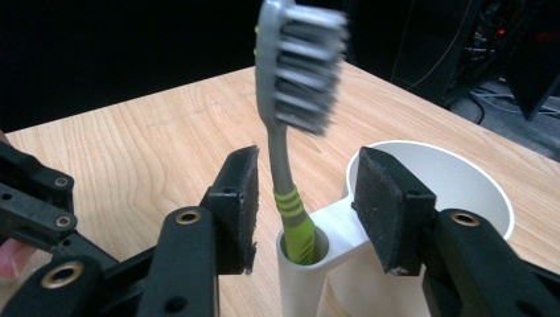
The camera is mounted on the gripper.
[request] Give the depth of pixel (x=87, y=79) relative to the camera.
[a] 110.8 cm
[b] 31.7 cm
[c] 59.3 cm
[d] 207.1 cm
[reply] c
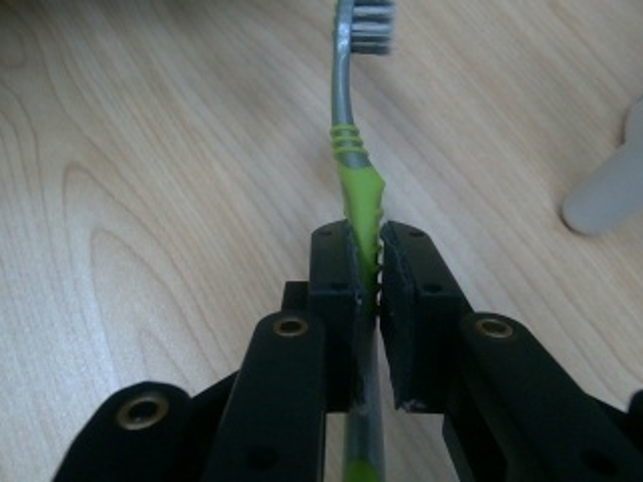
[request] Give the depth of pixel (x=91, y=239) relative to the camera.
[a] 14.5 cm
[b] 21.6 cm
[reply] a
